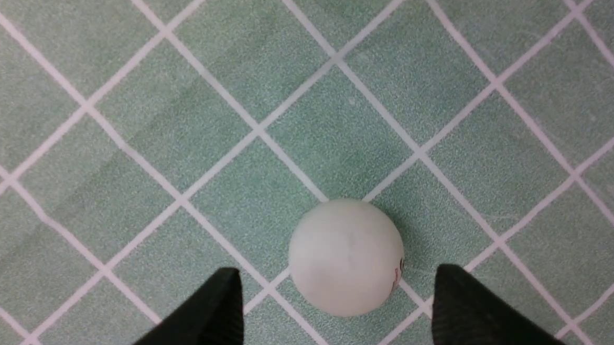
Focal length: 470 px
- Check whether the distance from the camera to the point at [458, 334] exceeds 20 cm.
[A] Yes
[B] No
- [B]
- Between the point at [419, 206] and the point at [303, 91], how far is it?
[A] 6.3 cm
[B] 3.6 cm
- [A]
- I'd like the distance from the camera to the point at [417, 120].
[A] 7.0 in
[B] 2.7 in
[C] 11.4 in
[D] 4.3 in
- [A]
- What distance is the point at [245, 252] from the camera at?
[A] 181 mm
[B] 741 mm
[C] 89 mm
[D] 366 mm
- [A]
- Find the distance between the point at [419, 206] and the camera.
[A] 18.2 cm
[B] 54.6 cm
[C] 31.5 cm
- [A]
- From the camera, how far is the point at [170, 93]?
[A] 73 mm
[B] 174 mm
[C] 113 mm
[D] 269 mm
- [B]
